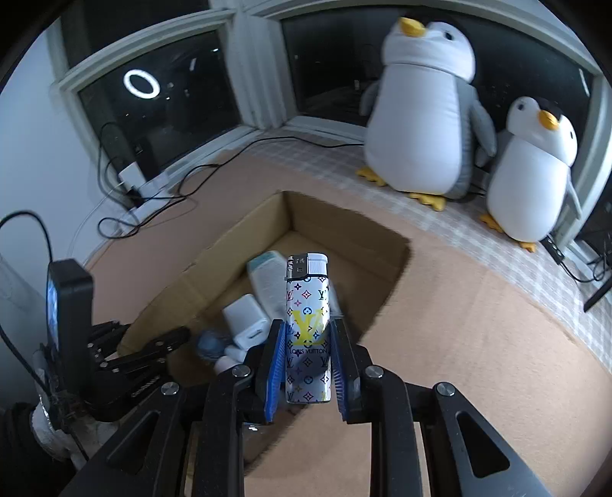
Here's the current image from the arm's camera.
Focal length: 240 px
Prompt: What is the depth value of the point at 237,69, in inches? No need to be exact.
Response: approximately 16in

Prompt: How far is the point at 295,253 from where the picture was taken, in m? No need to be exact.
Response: approximately 0.28m

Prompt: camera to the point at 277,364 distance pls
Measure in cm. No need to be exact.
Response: approximately 9cm

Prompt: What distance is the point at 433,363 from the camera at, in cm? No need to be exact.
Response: approximately 19cm

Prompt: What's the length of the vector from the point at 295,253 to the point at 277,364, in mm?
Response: approximately 202mm

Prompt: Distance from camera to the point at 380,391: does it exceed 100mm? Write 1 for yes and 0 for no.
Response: 0

